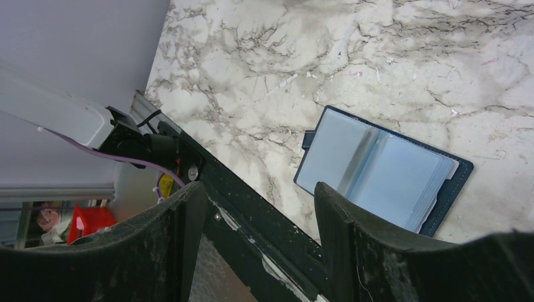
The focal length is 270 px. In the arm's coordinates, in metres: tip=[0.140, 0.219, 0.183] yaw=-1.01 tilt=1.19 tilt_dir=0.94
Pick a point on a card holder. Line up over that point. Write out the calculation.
Card holder: at (378, 167)
Where the gripper would land: (376, 191)
Error right in the image: about 0.004 m
Error up in the image: about 0.023 m
Image right, in the arm's axes = (cos(yaw), sin(yaw)) = (cos(-1.01), sin(-1.01)) = (0.532, -0.847)
Image up, in the arm's axes = (-sin(yaw), cos(yaw)) = (0.847, 0.532)
Move = error right * image right + error up * image up = 0.004 * (0.532, -0.847) + 0.023 * (0.847, 0.532) = (0.022, 0.009) m
Goal = tip + move = (0.140, 0.219) + (0.022, 0.009) = (0.162, 0.228) m
Length of the move = sqrt(0.022^2 + 0.009^2) = 0.024 m
Lined up before the move (within 0.02 m)? 0.024 >= 0.02, so no
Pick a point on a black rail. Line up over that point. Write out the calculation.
Black rail: at (252, 207)
Where the gripper would land: (376, 191)
Error right in the image: about -0.186 m
Error up in the image: about -0.018 m
Image right, in the arm's axes = (cos(yaw), sin(yaw)) = (cos(-1.01), sin(-1.01)) = (0.532, -0.847)
Image up, in the arm's axes = (-sin(yaw), cos(yaw)) = (0.847, 0.532)
Move = error right * image right + error up * image up = -0.186 * (0.532, -0.847) + (-0.018) * (0.847, 0.532) = (-0.114, 0.148) m
Goal = tip + move = (0.140, 0.219) + (-0.114, 0.148) = (0.026, 0.367) m
Length of the move = sqrt((-0.114)^2 + 0.148^2) = 0.187 m
Lined up before the move (within 0.02 m)? 0.187 >= 0.02, so no
